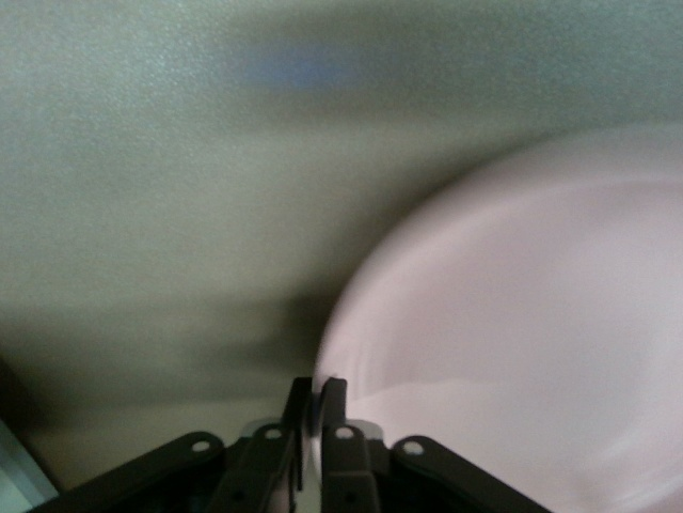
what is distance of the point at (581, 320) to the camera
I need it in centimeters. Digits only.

16.4

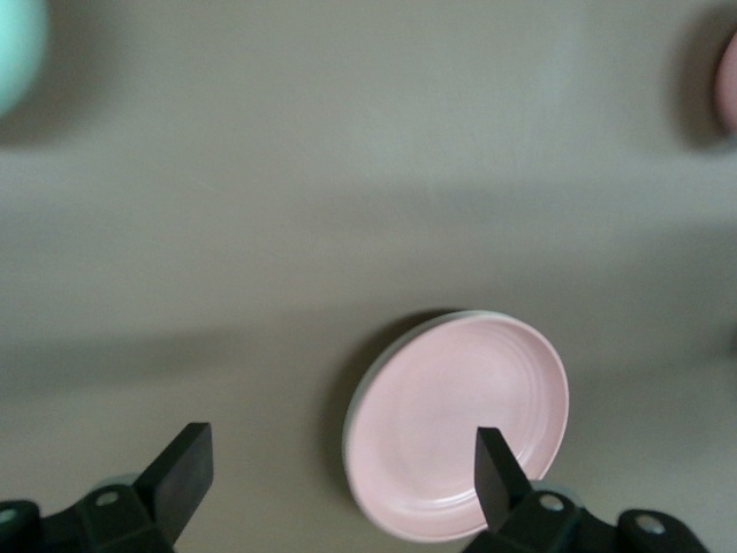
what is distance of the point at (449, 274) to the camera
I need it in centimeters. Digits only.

36.1

